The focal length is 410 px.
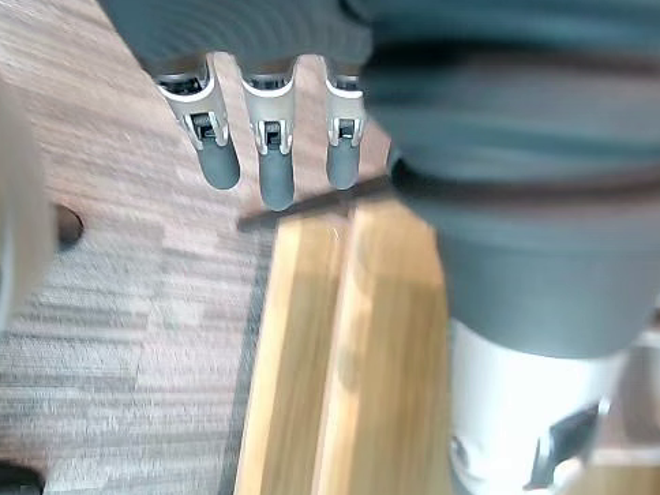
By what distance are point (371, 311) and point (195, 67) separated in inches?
11.14

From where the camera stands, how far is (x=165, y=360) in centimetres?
55.1

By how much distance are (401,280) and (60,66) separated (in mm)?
485

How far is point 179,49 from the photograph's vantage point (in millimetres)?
75

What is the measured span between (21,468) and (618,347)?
616mm

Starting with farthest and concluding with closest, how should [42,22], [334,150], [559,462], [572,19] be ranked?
[42,22]
[334,150]
[559,462]
[572,19]

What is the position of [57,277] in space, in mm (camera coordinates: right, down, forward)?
(-333, 36, 484)

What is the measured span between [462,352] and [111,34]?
62.0 cm

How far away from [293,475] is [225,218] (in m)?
0.359

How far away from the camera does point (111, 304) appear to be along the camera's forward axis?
1.692 ft

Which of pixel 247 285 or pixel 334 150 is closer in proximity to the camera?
pixel 334 150

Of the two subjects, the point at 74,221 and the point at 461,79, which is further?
the point at 74,221

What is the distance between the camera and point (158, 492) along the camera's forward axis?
543mm

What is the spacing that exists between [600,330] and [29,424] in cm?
60.0

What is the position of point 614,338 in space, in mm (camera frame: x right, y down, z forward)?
(41, 13, 62)

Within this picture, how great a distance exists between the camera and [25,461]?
46.2 centimetres

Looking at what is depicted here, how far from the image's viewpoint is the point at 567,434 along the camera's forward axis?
78 millimetres

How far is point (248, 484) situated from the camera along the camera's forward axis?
0.502 m

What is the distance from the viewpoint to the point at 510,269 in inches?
2.29

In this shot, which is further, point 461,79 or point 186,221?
point 186,221

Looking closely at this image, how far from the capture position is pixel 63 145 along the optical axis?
0.490 metres

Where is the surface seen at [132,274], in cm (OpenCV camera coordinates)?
(-26.2, 3.6, 53.0)

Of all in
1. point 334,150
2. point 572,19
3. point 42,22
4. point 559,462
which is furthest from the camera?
point 42,22
